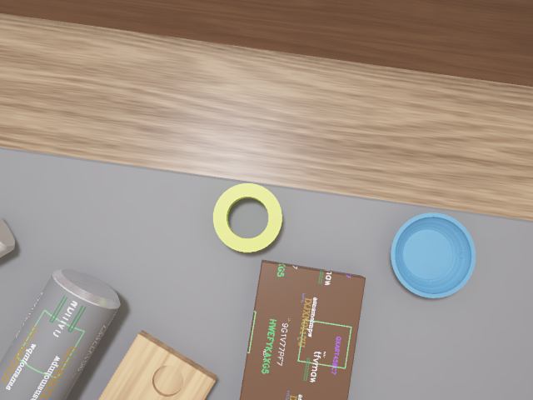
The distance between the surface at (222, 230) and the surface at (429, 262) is 16.3 centimetres.
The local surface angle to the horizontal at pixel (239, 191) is 0°.
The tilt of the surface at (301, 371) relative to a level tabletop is 0°.
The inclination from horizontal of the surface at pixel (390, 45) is 90°.
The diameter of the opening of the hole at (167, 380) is 2.3 centimetres.
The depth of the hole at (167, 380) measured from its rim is 0.5 centimetres.
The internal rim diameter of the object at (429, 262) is 5.8 centimetres.
